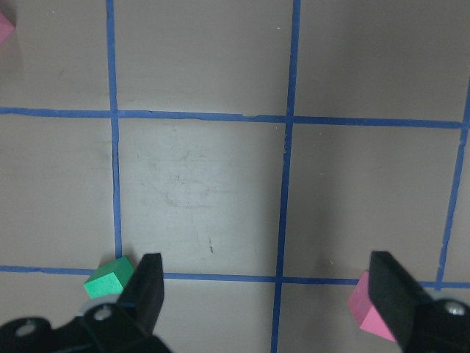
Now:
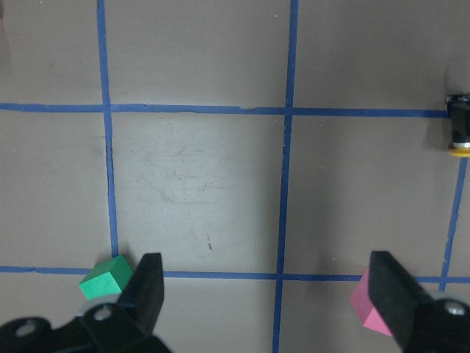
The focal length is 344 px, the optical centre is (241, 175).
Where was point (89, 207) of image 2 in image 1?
[95, 210]
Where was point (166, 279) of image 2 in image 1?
[167, 280]
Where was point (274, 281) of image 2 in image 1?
[273, 284]
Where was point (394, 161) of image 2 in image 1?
[391, 169]
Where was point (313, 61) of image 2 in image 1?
[313, 71]
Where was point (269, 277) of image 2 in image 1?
[268, 280]
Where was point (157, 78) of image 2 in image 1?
[163, 85]
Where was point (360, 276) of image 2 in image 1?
[357, 280]
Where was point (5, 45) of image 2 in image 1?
[17, 52]
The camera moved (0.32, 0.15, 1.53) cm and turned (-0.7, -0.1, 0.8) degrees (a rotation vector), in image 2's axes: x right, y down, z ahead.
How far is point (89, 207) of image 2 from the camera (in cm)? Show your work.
Match in image 1: (95, 210)
Lens distortion: small
Corrected for the turn = (95, 210) rotated by (0.7, 0.1, -0.8) degrees = (96, 208)
Disparity in x = 96 − 89 = 7 px, too small to triangulate
Estimated depth ≈ 48.2 cm
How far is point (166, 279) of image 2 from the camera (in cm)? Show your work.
Match in image 1: (167, 280)
Lens distortion: small
Corrected for the turn = (167, 280) rotated by (0.7, 0.1, -0.8) degrees = (169, 276)
Disparity in x = 169 − 166 = 3 px, too small to triangulate
Estimated depth ≈ 50.6 cm
